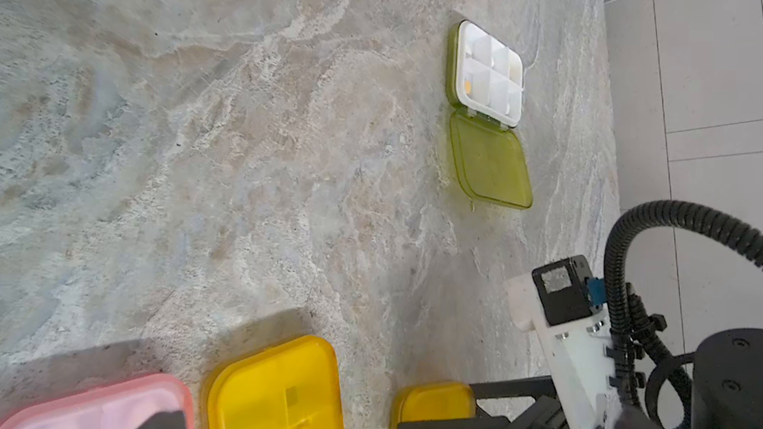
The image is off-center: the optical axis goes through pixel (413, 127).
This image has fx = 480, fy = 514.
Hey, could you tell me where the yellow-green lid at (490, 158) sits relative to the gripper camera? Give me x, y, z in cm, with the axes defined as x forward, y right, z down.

[40.7, 8.0, 0.3]

